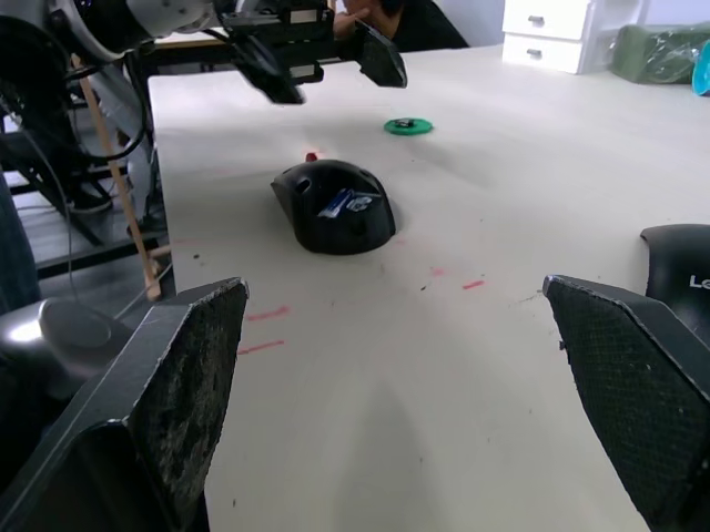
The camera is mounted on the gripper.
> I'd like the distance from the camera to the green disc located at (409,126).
45.4 cm
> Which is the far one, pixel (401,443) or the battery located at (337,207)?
the battery located at (337,207)
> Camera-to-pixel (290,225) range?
29.8 cm
